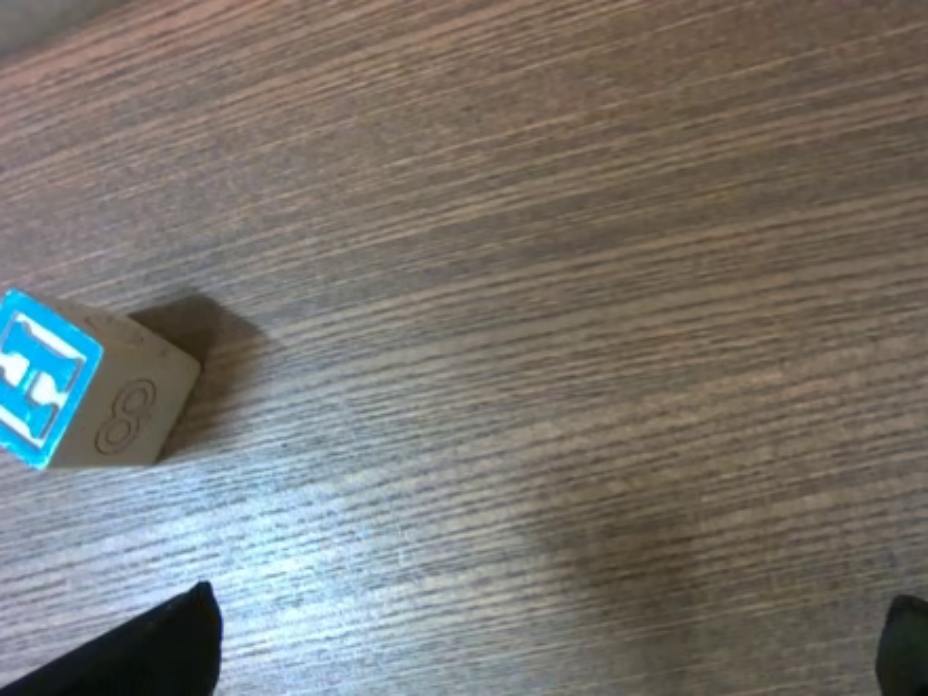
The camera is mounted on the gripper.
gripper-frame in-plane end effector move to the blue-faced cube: 9.9 cm to the left, 1.1 cm up
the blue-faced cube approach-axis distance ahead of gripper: 5.6 cm
